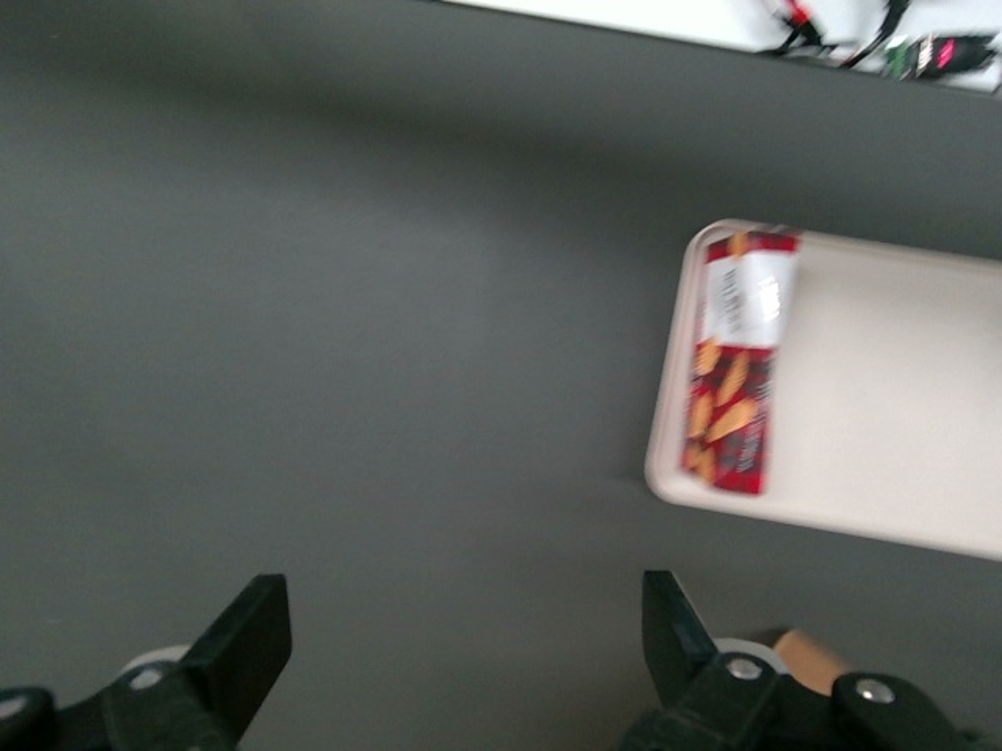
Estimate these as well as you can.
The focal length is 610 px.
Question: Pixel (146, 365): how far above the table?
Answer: Its height is 0.000 m.

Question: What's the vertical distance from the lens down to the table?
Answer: The camera is at 0.581 m.

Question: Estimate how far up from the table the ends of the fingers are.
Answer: I'd estimate 0.423 m.

